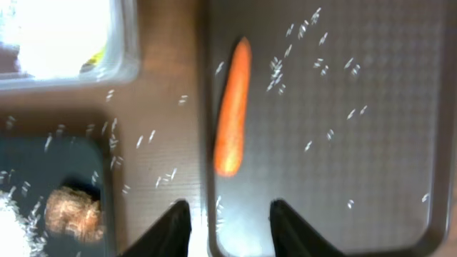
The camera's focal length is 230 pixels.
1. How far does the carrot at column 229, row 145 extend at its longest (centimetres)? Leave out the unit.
13.9
